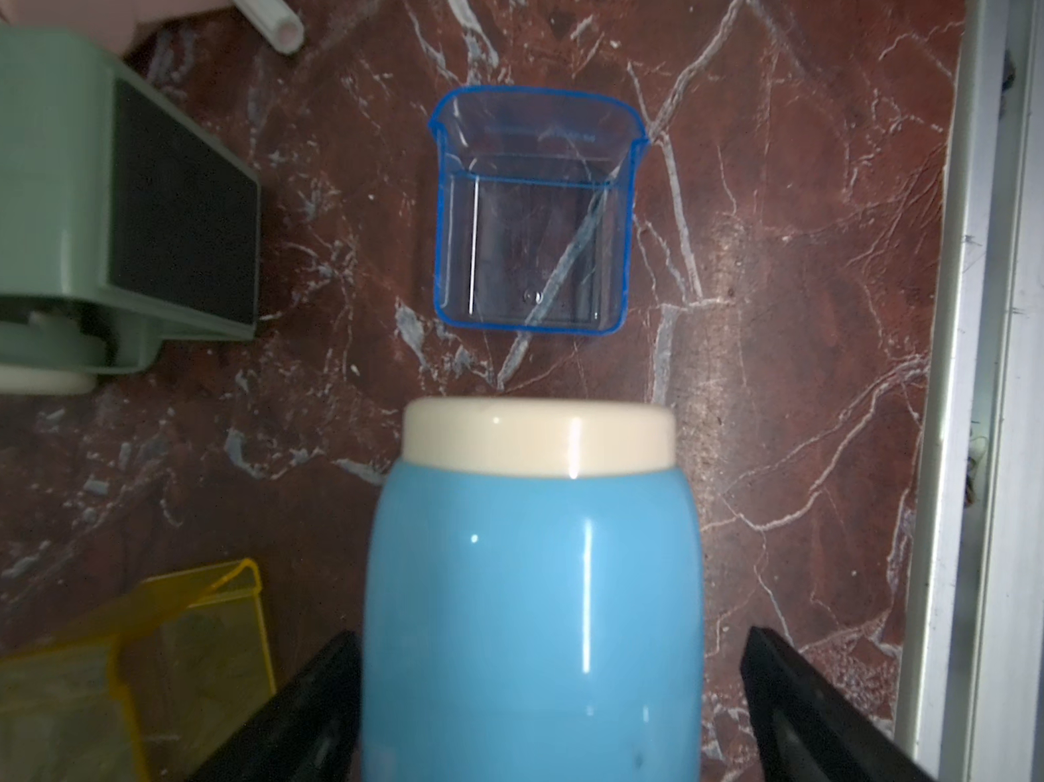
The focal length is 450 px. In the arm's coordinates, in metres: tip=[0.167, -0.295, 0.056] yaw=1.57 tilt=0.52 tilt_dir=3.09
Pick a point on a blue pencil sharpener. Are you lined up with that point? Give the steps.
Blue pencil sharpener: at (533, 584)
Where the gripper would land: (554, 647)
Gap right in the picture: about -0.003 m
Gap up in the picture: about 0.026 m
Picture right, in the arm's axes = (cos(yaw), sin(yaw)) = (cos(1.57), sin(1.57)) = (0.001, 1.000)
Picture up, in the arm's axes = (-sin(yaw), cos(yaw)) = (-1.000, 0.001)
Move = gap right * picture right + gap up * picture up = -0.003 * (0.001, 1.000) + 0.026 * (-1.000, 0.001) = (-0.026, -0.003) m
Goal = tip + move = (0.167, -0.295) + (-0.026, -0.003) = (0.141, -0.298) m
Length of the move = sqrt((-0.026)^2 + (-0.003)^2) = 0.026 m
Lined up (within 0.02 m)? 0.026 >= 0.02, so no
